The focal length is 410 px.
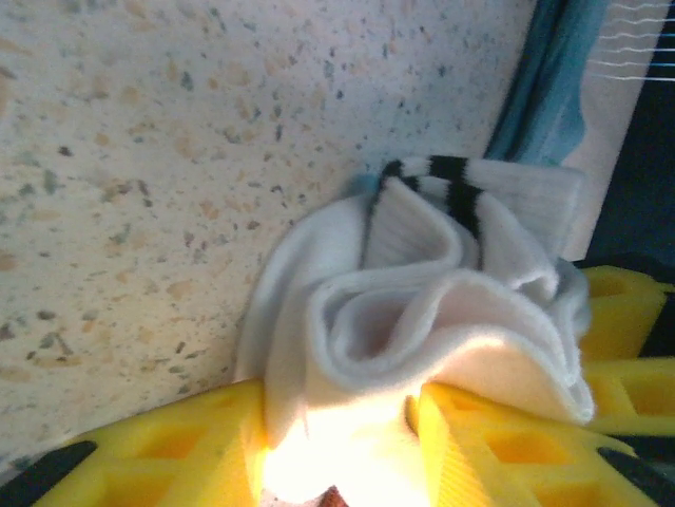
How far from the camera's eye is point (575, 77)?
0.187m

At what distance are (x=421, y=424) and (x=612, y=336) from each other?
0.059 metres

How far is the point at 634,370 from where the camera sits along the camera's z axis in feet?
0.281

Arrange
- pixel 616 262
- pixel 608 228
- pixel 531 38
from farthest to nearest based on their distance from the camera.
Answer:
pixel 608 228 > pixel 531 38 > pixel 616 262

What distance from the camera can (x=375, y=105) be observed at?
0.101 meters

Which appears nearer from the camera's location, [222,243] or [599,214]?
[222,243]

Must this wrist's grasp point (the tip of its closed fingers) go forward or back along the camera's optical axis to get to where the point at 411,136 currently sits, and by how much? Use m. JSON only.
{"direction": "forward", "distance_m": 0.025}

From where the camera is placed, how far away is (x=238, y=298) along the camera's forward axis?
0.084 m

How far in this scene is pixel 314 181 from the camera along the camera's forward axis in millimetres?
92

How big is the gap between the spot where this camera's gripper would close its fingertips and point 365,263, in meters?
0.032

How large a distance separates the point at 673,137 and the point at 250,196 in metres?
0.688

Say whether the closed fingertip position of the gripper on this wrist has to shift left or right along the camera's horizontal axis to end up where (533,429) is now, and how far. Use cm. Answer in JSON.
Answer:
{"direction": "right", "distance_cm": 3.2}

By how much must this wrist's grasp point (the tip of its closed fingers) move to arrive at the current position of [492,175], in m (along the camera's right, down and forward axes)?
(0.034, -0.052, 0.001)

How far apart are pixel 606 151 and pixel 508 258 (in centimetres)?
46.3

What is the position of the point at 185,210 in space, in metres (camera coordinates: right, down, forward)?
(-0.026, -0.007, 0.069)

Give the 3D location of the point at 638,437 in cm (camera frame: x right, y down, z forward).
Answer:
(5.4, 3.3, 7.2)

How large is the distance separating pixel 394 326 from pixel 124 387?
0.160 ft

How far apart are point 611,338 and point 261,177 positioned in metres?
0.098

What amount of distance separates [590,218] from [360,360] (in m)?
0.542

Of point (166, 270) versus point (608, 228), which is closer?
point (166, 270)

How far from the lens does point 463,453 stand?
6.2cm

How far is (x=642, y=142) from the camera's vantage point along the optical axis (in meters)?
0.574

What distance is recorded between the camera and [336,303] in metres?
0.082

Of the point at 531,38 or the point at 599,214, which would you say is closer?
the point at 531,38

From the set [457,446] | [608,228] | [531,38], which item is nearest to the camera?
[457,446]

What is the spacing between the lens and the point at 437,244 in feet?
0.277

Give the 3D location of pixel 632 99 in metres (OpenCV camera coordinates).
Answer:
(0.351, -0.182, 0.483)
